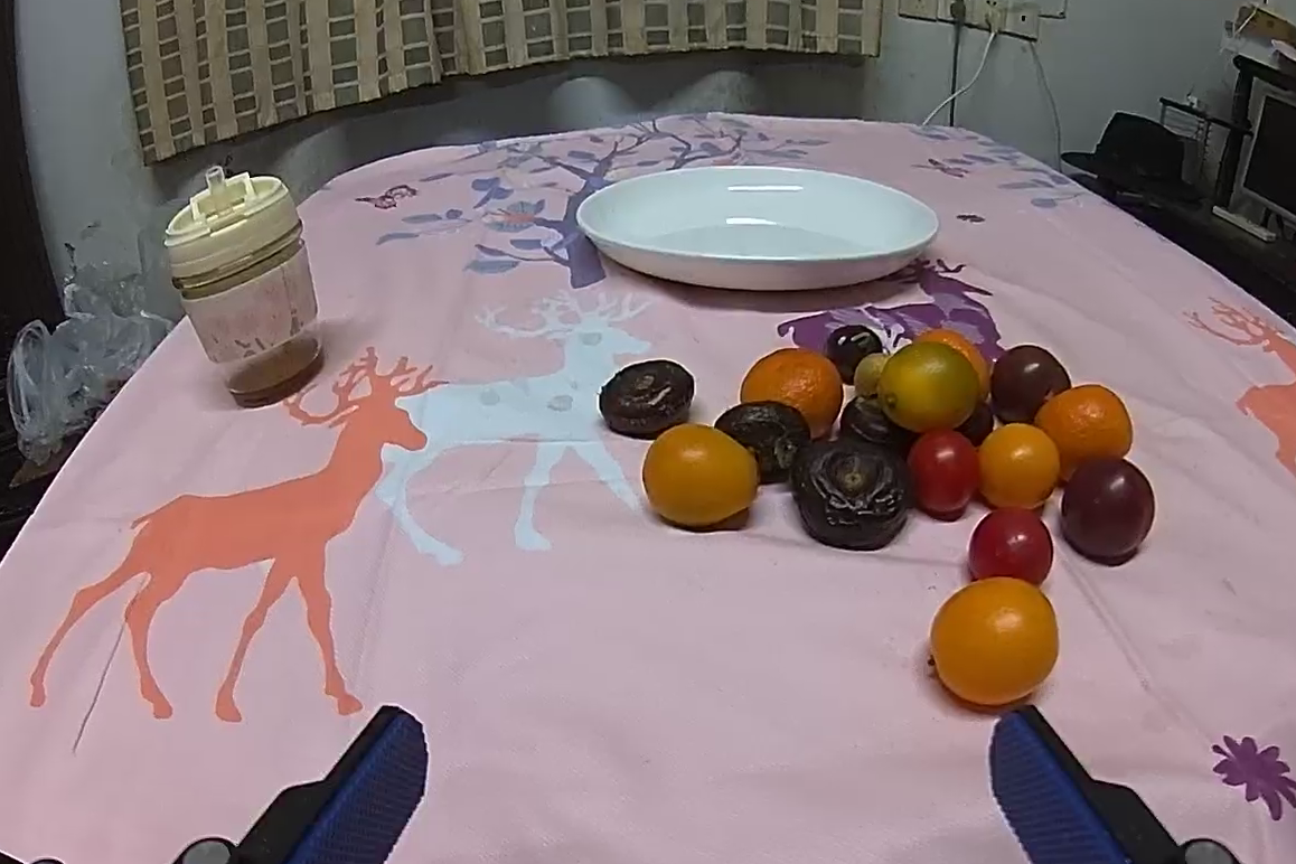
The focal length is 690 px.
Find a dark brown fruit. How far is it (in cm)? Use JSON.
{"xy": [644, 400], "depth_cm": 29.1}
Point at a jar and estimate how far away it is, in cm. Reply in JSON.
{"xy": [240, 263], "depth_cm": 27.9}
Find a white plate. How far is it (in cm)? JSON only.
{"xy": [749, 227], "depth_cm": 49.6}
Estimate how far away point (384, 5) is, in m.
0.763
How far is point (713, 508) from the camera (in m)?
0.241
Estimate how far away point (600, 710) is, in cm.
19.4
